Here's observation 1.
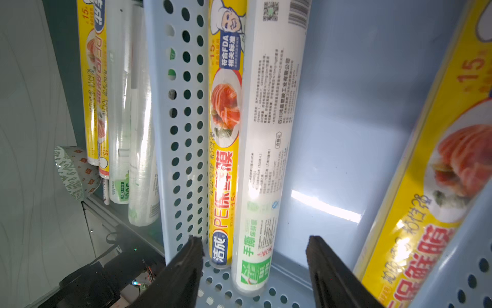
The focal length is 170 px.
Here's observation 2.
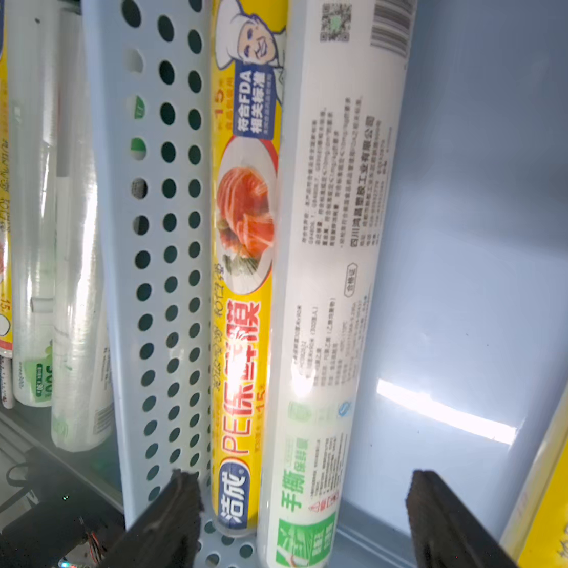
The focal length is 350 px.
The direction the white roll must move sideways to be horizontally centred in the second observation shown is right.
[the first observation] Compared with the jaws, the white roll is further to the left in the image.
